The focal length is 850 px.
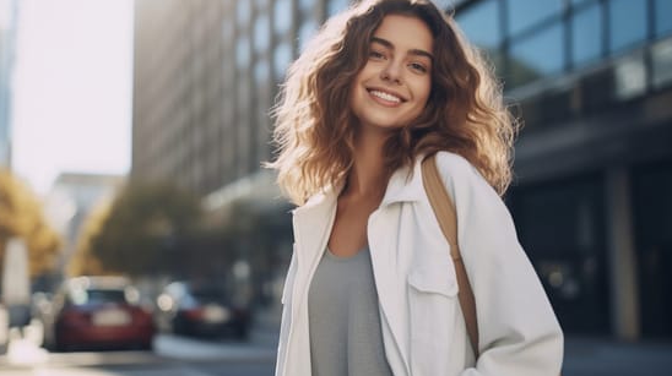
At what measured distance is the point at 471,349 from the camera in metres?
1.80

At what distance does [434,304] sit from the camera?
1.75 meters

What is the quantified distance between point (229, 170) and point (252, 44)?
7.22 metres

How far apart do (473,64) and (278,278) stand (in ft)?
111

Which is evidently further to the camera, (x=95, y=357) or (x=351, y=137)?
(x=95, y=357)

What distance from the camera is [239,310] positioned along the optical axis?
843 inches

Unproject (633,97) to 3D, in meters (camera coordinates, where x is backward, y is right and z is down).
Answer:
(-15.57, 5.50, -1.68)

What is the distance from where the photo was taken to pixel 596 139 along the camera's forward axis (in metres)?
16.8

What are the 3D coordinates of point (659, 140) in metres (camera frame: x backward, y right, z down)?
(-16.44, 6.31, -0.93)

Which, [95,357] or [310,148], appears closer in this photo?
[310,148]

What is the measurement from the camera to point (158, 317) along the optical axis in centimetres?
2922

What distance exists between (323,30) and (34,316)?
3696cm

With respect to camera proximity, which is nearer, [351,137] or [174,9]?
[351,137]

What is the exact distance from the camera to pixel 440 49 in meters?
2.17

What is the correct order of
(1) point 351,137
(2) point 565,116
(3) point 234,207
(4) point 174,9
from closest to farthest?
1. (1) point 351,137
2. (2) point 565,116
3. (3) point 234,207
4. (4) point 174,9

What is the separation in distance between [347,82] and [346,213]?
358 millimetres

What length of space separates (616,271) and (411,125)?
58.4 ft

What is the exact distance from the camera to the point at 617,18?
1737cm

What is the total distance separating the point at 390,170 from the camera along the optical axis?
2156 mm

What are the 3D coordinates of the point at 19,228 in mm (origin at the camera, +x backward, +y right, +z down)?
(-43906, -16349, 2087)

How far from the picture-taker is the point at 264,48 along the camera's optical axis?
134 feet

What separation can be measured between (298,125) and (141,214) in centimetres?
4453

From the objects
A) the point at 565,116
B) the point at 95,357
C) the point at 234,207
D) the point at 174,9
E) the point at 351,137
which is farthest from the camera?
the point at 174,9
